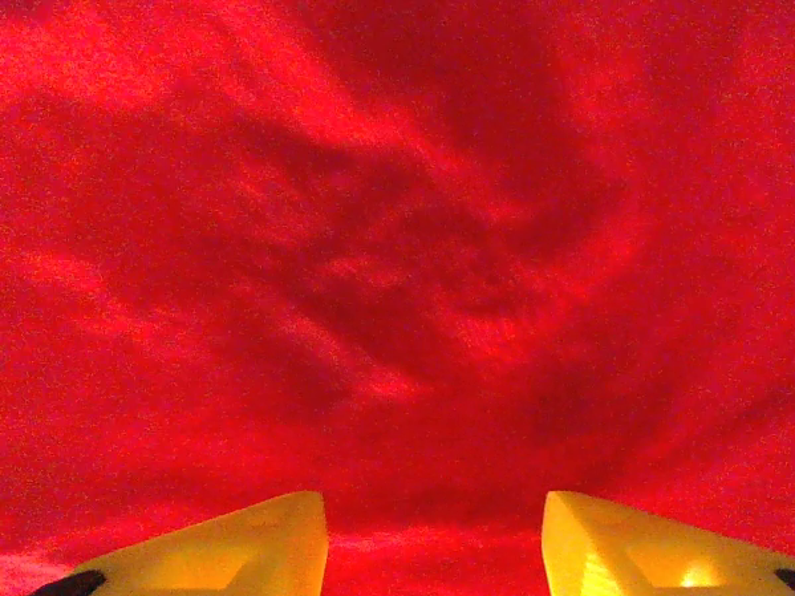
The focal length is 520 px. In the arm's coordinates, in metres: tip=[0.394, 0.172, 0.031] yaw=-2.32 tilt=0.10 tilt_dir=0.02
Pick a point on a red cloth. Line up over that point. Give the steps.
Red cloth: pixel (434, 264)
Where the gripper would land: (439, 461)
Offset right in the image ≈ -0.001 m
Offset up in the image ≈ 0.042 m
Image right, in the arm's axes = (cos(yaw), sin(yaw)) = (cos(-2.32), sin(-2.32)) = (-0.681, -0.732)
Image up, in the arm's axes = (-sin(yaw), cos(yaw)) = (0.732, -0.681)
Move = offset right × image right + offset up × image up = -0.001 × (-0.681, -0.732) + 0.042 × (0.732, -0.681) = (0.031, -0.028) m
Goal = tip + move = (0.394, 0.172) + (0.031, -0.028) = (0.425, 0.144) m
Length of the move = √(0.031² + (-0.028)²) = 0.042 m
Lined up to begin with (within 0.02 m)? 0.042 ≥ 0.02, so no
